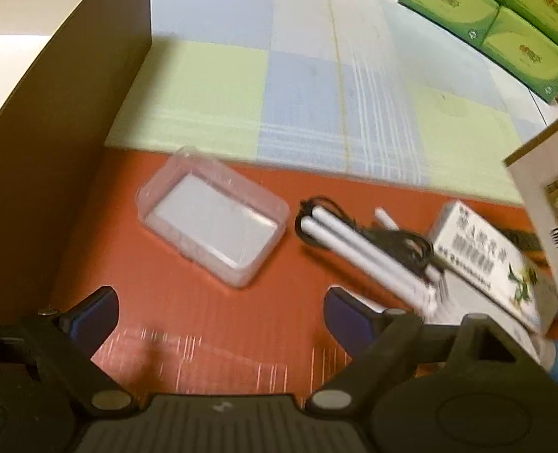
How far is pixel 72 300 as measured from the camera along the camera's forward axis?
0.203 meters

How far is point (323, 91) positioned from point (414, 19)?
240mm

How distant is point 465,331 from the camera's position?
88 mm

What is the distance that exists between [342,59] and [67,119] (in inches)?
10.90

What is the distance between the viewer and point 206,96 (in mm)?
296

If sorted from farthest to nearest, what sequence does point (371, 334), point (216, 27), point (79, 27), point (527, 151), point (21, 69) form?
point (216, 27) > point (21, 69) > point (527, 151) > point (79, 27) > point (371, 334)

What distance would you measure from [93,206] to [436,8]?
483mm

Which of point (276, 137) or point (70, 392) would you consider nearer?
point (70, 392)

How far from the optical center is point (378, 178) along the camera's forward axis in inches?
11.44

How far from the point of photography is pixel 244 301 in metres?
0.226

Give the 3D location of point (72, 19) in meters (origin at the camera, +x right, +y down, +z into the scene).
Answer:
(-0.104, -0.108, 0.153)

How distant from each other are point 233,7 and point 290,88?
5.67 inches

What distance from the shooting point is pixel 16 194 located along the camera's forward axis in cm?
14.3

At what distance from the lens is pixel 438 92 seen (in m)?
0.361

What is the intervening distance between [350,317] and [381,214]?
0.140m

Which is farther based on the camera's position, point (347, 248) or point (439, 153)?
point (439, 153)

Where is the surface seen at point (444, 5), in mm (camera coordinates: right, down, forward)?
(235, -287, 408)

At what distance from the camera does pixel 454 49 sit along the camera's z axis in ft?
1.369

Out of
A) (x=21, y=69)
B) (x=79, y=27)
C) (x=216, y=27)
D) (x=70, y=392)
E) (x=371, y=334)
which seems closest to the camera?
(x=70, y=392)

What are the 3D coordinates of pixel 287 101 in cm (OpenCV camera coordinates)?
(0.9, -10.6, 31.1)

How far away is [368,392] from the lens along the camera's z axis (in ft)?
0.221

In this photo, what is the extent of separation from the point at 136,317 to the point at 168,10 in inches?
12.75

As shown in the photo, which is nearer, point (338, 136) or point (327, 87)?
point (338, 136)
